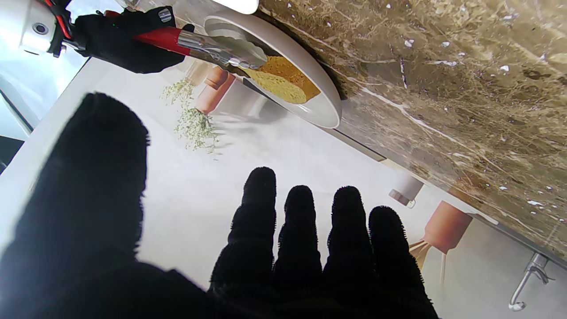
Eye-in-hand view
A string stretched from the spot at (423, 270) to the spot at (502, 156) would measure 406 millimetres.
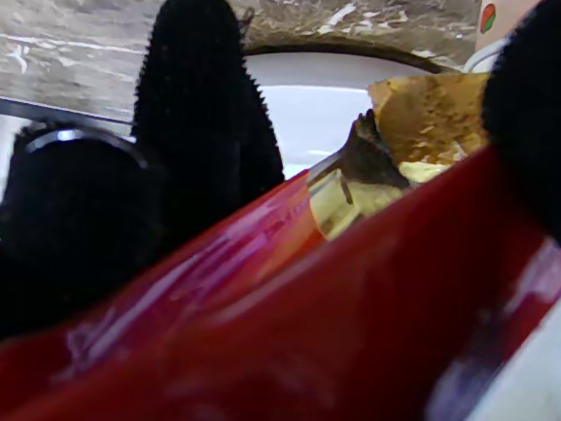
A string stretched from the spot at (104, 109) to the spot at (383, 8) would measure 335 millimetres.
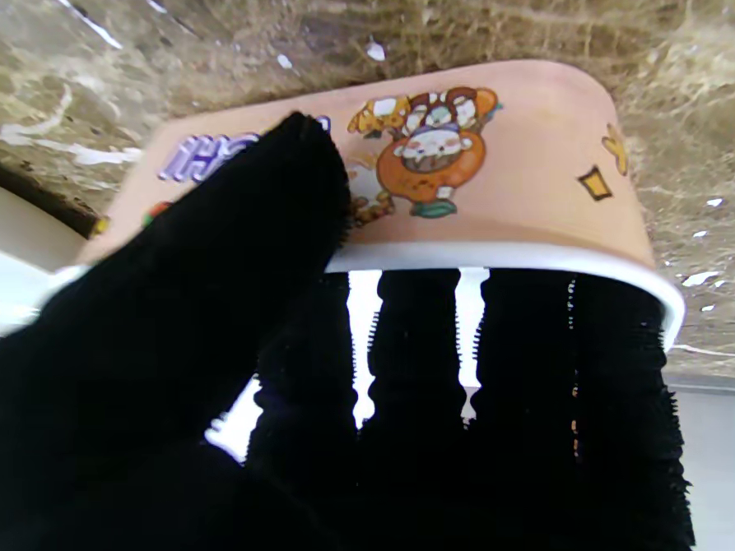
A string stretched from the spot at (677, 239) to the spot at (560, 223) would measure 122 millimetres.
